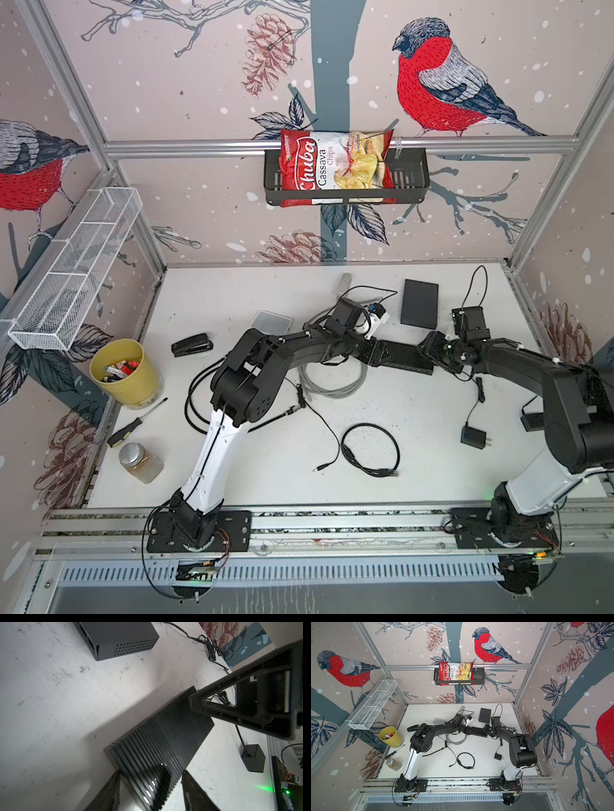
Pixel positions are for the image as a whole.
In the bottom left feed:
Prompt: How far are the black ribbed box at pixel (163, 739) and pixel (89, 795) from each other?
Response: 7.9cm

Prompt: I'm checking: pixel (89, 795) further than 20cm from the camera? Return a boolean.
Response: false

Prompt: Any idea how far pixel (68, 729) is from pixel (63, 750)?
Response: 1.7cm

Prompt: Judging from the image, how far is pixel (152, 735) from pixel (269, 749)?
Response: 46.4cm

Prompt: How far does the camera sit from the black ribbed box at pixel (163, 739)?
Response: 10.8cm

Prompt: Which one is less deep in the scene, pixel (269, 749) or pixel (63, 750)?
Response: pixel (63, 750)

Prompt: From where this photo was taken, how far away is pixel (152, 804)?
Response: 8.6cm

